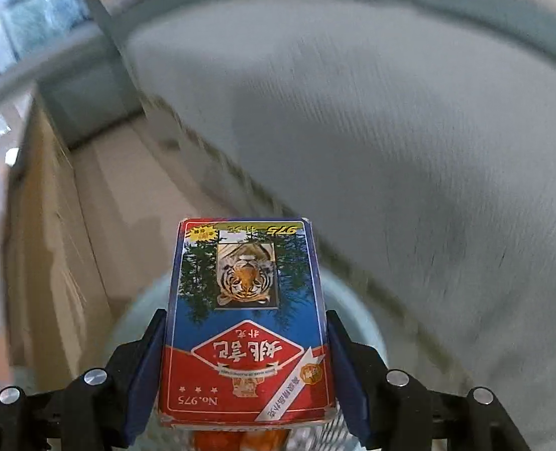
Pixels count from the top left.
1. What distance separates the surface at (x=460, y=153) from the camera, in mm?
approx. 187 mm
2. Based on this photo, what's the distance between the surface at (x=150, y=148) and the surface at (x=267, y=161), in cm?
approx. 69.3 cm
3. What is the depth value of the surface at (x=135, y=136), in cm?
approx. 101.6 cm
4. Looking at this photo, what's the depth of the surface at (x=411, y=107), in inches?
approx. 8.5 in
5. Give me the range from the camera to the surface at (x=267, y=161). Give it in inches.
approx. 16.0 in
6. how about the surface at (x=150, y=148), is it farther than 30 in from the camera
yes
